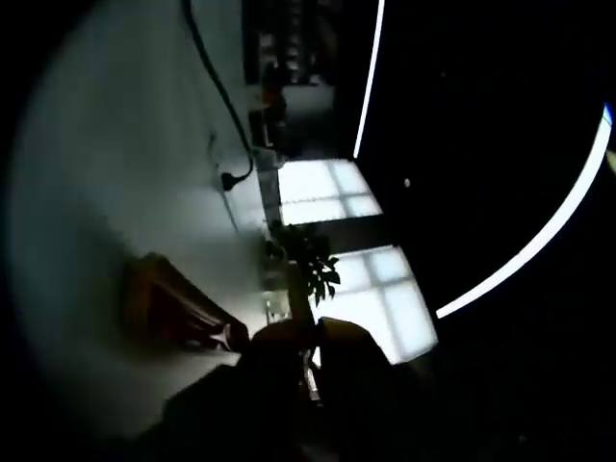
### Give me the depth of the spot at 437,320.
2.28 metres, roughly.

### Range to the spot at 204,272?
0.21 metres.

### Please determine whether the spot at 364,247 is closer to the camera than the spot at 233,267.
No.

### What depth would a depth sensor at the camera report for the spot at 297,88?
The camera is 3.81 metres from the spot at 297,88.

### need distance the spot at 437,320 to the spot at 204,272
It comes to 3.09 metres.

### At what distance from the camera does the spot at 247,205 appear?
0.64 metres, roughly.

